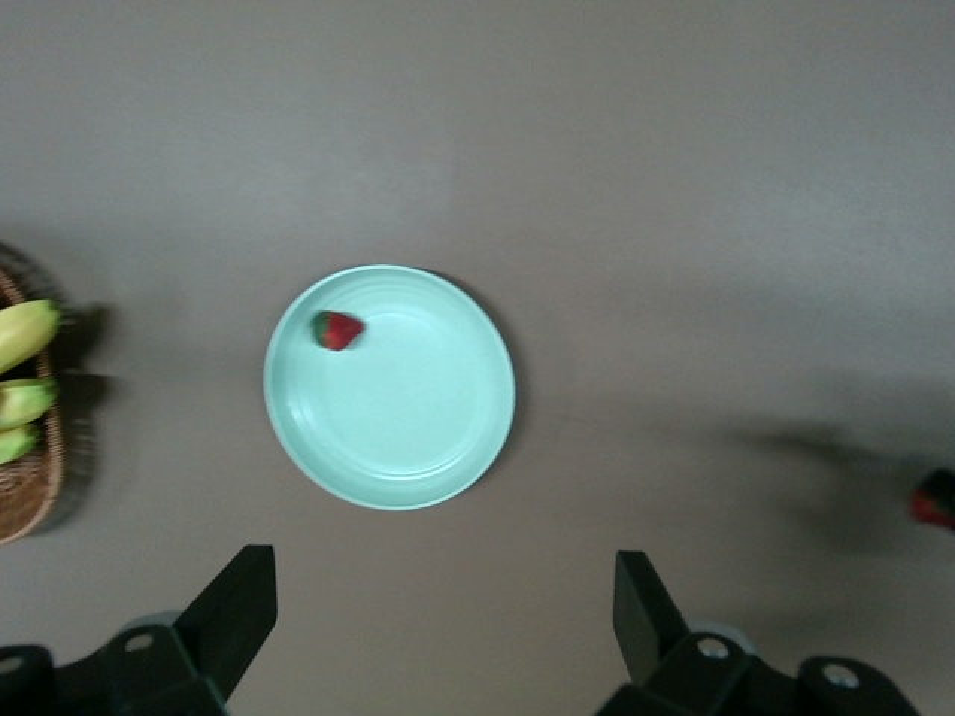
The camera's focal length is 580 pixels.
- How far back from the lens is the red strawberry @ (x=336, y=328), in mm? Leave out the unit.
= 443
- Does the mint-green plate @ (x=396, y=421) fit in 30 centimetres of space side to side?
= yes
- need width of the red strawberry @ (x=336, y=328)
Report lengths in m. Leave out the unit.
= 0.031
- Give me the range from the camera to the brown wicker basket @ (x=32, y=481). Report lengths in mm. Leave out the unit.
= 519
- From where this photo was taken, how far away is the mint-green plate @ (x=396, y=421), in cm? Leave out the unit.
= 47.9
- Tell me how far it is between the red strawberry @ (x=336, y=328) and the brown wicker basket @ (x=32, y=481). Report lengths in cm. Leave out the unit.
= 33.3
